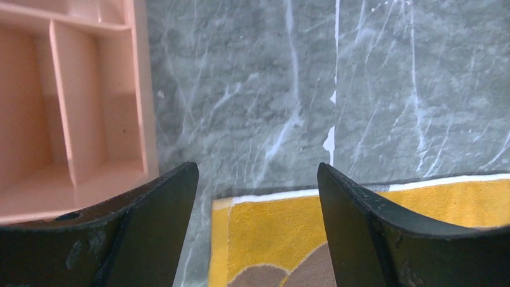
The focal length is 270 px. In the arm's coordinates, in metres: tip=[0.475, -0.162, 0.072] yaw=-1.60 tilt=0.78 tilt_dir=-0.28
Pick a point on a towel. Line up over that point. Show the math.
Towel: at (270, 249)
Spot straight below the gripper: (239, 147)
Offset right in the image ≈ 0.027 m
Offset up in the image ≈ -0.090 m
Image right, in the arm's axes = (cos(yaw), sin(yaw)) = (cos(-1.60), sin(-1.60)) = (-0.029, -1.000)
Image up, in the arm's axes = (-sin(yaw), cos(yaw)) = (1.000, -0.029)
Move = offset right · image right + offset up · image up = 0.027 · (-0.029, -1.000) + (-0.090) · (1.000, -0.029) = (-0.091, -0.024) m
Goal = tip + move = (0.475, -0.162) + (-0.091, -0.024) = (0.384, -0.186) m
Distance to move = √((-0.091)² + (-0.024)²) = 0.094 m
Lined up to begin with (within 0.02 m)? 0.094 ≥ 0.02, so no
